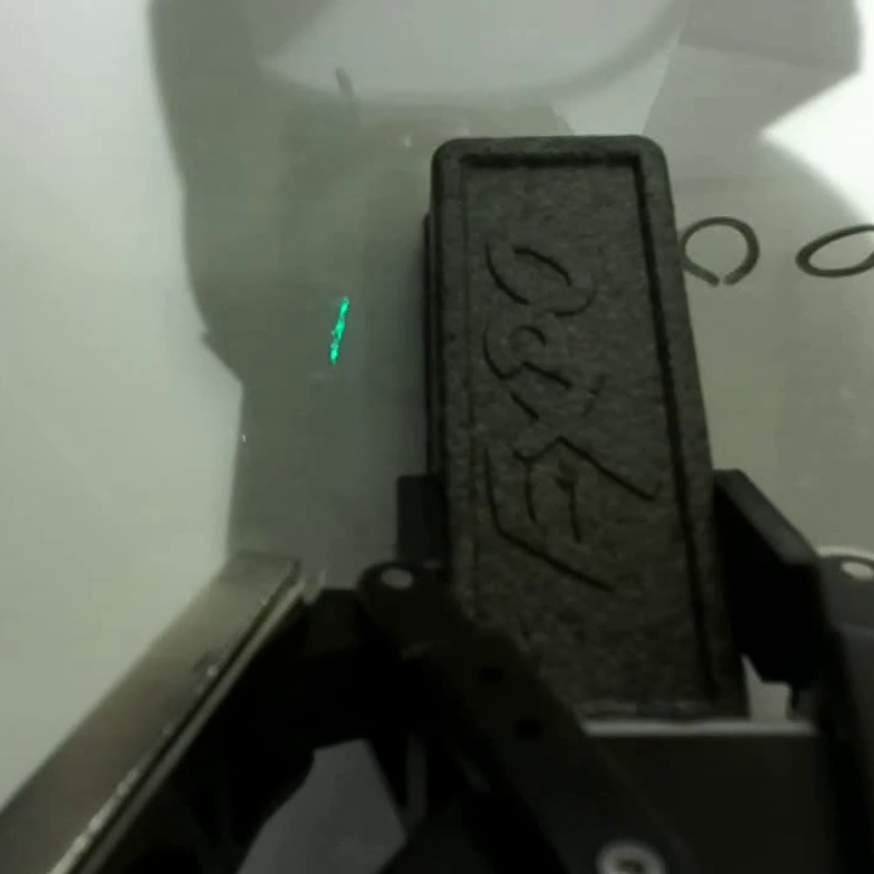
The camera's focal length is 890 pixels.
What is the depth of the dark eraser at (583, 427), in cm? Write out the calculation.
Physical size ≈ 4.7 cm
Edges: (433, 449), (702, 411)
Size in pixels = √((702 - 433)² + (449 - 411)²) = 272 px
Depth = focal length × physical size / size in pixels = 890 × 4.7 / 272 = 15.4 cm
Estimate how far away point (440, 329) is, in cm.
16.0
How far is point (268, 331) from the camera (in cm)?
20.1
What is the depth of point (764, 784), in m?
0.087
